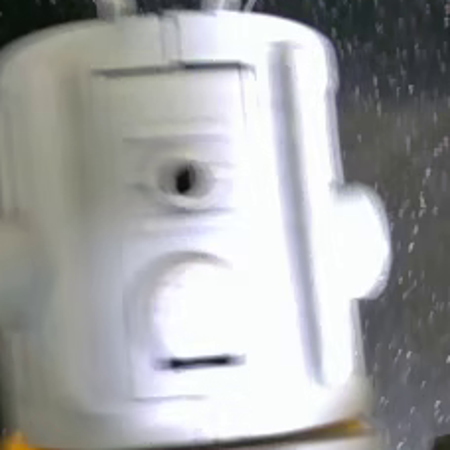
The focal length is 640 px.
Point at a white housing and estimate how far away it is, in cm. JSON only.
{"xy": [178, 245], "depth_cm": 7.2}
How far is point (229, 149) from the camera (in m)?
0.074
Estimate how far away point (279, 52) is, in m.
0.076
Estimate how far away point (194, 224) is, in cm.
7.2
